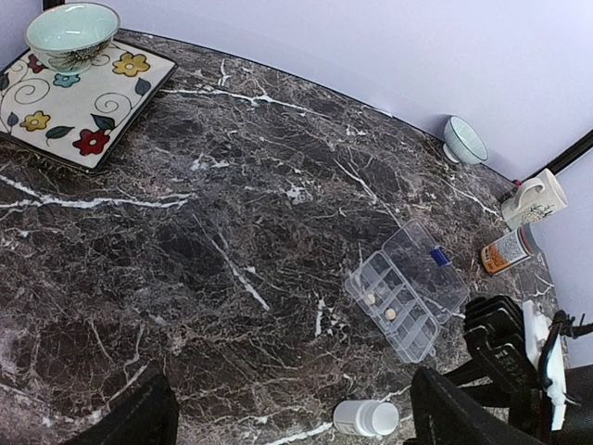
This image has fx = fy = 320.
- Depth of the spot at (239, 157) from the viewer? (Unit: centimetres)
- 35.9cm
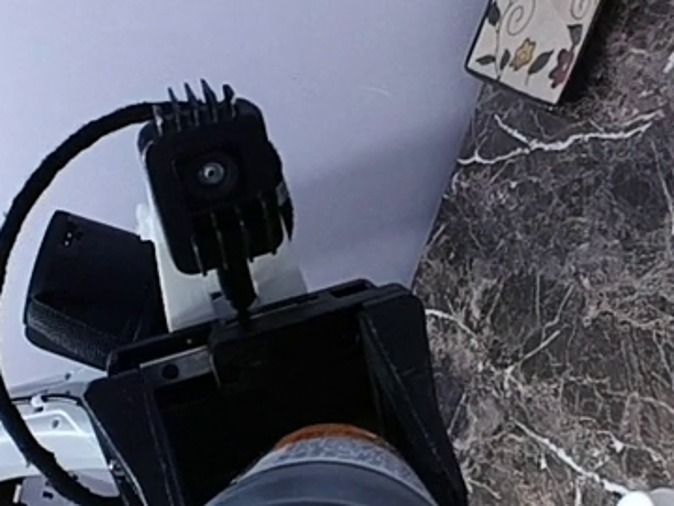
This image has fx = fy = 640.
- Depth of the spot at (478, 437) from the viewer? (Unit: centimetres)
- 49.7cm
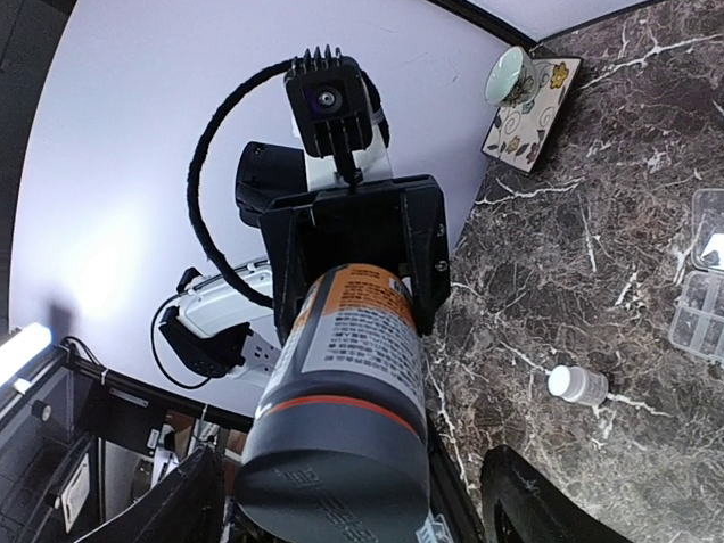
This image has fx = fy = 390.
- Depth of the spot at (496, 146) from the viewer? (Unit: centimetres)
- 66.6cm
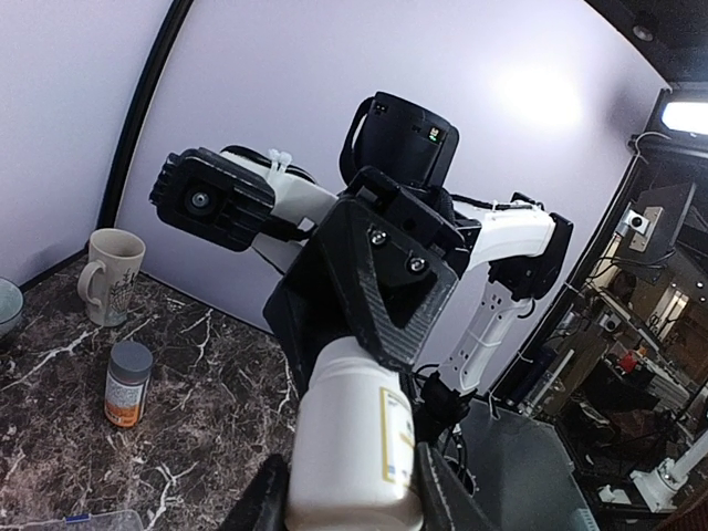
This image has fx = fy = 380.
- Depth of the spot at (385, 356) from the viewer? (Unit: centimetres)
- 11.1cm
